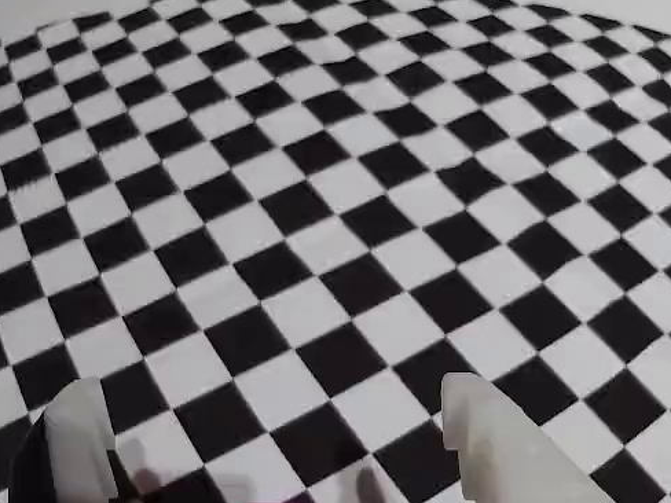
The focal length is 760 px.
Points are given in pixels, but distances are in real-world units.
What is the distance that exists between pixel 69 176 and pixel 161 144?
0.039 meters

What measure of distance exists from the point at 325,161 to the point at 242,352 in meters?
0.087

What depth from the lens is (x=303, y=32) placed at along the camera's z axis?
339 mm

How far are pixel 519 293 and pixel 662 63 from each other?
0.174 metres

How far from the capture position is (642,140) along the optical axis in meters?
0.288

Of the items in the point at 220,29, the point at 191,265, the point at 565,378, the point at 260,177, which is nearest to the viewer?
the point at 565,378

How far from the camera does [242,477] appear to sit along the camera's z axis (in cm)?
19.3

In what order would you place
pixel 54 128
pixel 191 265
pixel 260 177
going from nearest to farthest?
pixel 191 265 → pixel 260 177 → pixel 54 128

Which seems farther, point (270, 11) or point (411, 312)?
point (270, 11)

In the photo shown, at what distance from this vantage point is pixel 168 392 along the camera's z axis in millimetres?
211

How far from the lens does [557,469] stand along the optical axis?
0.086 meters

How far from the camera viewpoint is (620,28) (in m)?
0.350

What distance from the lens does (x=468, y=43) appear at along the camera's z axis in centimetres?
33.3

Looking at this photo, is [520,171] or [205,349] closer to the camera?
[205,349]

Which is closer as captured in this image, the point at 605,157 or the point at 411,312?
the point at 411,312

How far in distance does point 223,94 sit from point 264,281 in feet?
0.342

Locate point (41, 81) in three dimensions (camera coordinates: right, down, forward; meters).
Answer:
(-0.139, -0.080, 0.320)

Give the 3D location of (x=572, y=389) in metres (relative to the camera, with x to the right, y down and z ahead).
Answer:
(0.069, 0.040, 0.210)

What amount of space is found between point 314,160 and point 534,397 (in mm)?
121

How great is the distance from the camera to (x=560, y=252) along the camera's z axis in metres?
0.246

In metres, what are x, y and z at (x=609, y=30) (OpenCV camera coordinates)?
(0.138, -0.113, 0.348)

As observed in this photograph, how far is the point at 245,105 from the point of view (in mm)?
301

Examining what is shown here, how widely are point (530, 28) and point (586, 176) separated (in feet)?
0.358
